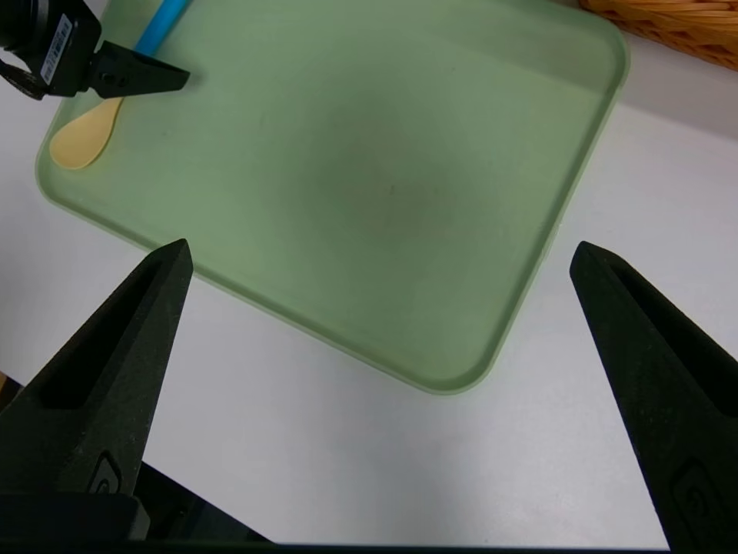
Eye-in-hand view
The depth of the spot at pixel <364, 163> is 353 mm.
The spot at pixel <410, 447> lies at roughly 331 mm from the camera.
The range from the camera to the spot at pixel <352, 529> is 331 mm.
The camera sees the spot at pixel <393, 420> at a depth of 334 mm.
